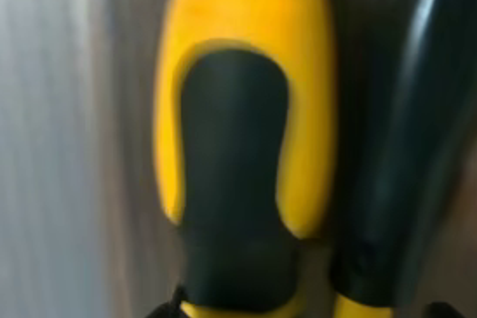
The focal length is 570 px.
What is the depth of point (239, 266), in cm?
9.5
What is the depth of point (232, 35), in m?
0.082
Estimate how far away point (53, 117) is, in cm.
11.7
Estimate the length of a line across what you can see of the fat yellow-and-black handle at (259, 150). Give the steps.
Physical size ≈ 3.0 cm
Edges: (155, 150), (333, 150)
Size in the image = 333 − 155 = 178 px
